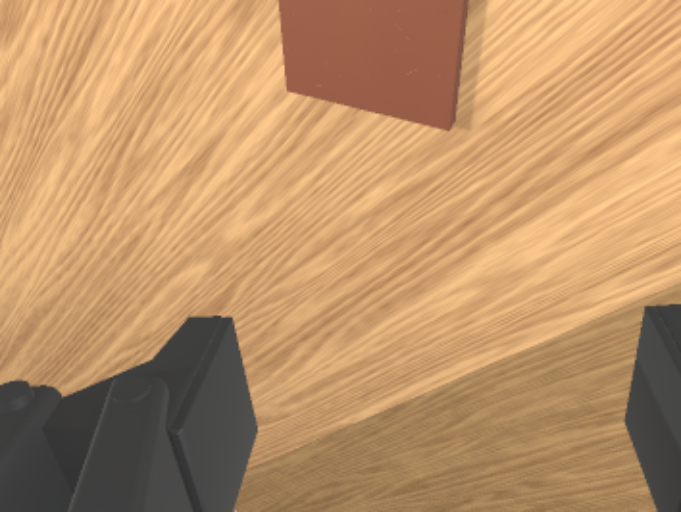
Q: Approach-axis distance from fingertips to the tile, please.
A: Approx. 17.1 cm.
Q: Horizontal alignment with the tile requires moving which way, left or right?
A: Left.
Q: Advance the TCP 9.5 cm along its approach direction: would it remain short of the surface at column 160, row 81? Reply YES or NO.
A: YES.
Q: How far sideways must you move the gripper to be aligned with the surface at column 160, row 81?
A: Left 12.1 cm.
